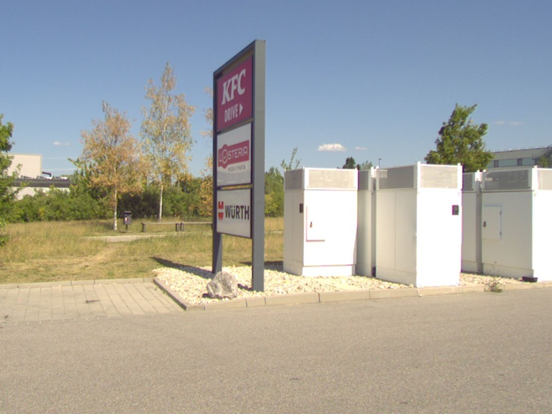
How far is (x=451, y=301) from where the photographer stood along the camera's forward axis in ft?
30.7

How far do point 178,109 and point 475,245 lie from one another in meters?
20.7

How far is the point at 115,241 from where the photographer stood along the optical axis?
1971cm

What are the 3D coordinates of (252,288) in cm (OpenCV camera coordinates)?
(-45, 143, 942)

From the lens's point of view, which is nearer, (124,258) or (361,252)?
(361,252)

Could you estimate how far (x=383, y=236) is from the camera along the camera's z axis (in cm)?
1101

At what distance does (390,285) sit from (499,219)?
3354mm

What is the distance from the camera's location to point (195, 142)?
3060 centimetres

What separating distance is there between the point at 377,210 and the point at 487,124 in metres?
15.9

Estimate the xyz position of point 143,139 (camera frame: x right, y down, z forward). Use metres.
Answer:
(-7.73, -3.82, 29.52)

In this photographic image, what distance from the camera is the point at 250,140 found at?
9.35 m

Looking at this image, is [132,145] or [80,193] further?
[80,193]

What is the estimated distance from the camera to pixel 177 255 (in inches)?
600

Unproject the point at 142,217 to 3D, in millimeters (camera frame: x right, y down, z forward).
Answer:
(-9100, 705, 34581)

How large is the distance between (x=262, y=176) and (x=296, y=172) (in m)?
2.49

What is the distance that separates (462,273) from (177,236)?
49.6ft

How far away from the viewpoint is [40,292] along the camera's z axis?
9.27 m

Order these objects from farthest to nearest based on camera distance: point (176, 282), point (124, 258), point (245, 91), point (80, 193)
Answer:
point (80, 193) → point (124, 258) → point (176, 282) → point (245, 91)

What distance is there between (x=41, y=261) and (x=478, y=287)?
10.5 meters

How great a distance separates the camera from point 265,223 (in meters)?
9.05

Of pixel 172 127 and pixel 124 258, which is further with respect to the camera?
pixel 172 127

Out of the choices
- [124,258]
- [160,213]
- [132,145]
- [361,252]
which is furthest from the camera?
[160,213]

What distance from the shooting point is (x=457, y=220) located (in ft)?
34.2
